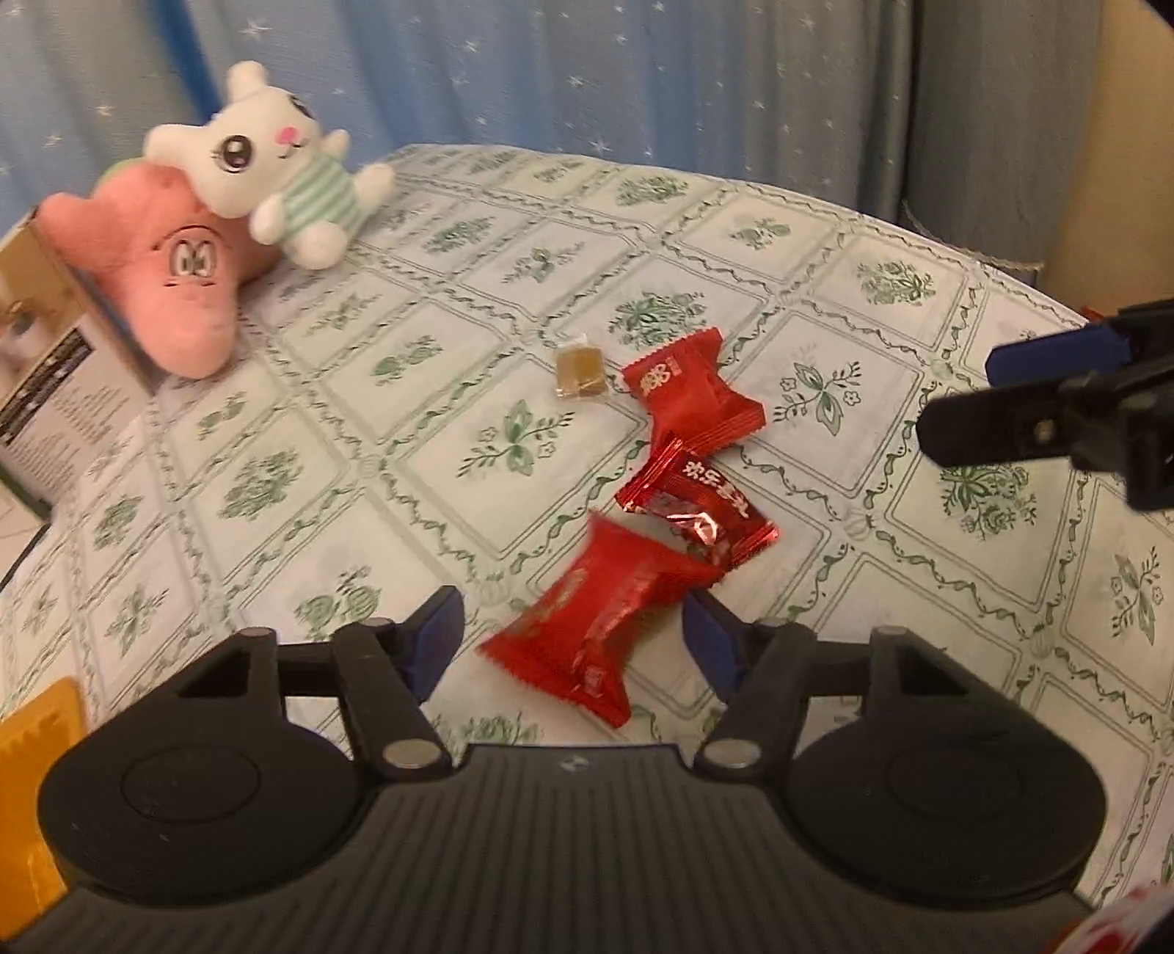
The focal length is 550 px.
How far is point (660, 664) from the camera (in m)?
0.17
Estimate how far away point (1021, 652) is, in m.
0.13
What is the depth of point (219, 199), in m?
0.29
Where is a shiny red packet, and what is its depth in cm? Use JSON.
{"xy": [696, 506], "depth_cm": 17.9}
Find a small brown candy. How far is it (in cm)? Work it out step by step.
Pixel: (580, 370)
Endpoints: (555, 370), (604, 363)
Size in the image = √((604 - 555)² + (370 - 363)²) = 49 px
Physical size ≈ 2.2 cm
Distance from the camera = focal length × physical size / size in the image = 550 × 2.2 / 49 = 24.7 cm
